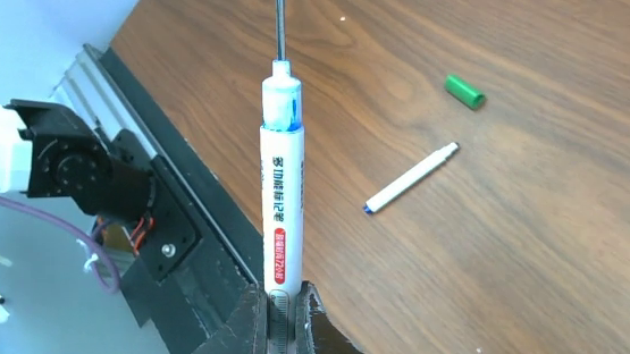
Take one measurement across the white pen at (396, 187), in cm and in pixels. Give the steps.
True span ~ 8.4 cm
Opposite edges: (364, 211), (456, 144)
Span in the image = sqrt((456 - 364)**2 + (211 - 144)**2) = 114 px
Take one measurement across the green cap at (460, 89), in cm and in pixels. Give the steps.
True span ~ 3.2 cm
Opposite edges: (446, 80), (481, 103)
Span in the image = sqrt((481 - 446)**2 + (103 - 80)**2) = 42 px
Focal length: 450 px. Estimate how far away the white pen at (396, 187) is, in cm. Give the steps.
Distance from the camera = focal length * true span / span in the image = 450 * 8.4 / 114 = 33.2 cm
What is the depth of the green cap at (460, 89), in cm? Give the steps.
Distance from the camera = focal length * true span / span in the image = 450 * 3.2 / 42 = 34.3 cm
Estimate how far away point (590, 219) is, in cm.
28.1
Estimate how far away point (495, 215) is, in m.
0.311
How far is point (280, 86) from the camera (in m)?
0.105
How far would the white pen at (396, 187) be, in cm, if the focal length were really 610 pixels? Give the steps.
Distance from the camera = focal length * true span / span in the image = 610 * 8.4 / 114 = 44.9 cm
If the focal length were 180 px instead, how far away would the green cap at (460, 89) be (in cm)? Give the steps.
Distance from the camera = focal length * true span / span in the image = 180 * 3.2 / 42 = 13.7 cm
